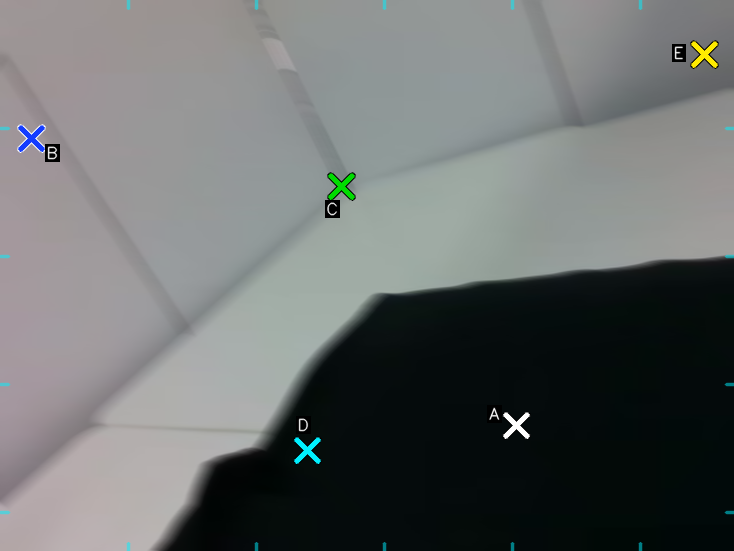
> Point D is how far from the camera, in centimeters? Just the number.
53.2
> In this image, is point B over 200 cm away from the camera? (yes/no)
no
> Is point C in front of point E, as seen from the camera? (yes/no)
no
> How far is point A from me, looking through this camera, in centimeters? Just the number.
44.7
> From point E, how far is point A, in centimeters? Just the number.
59.2
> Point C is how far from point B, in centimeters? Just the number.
49.4
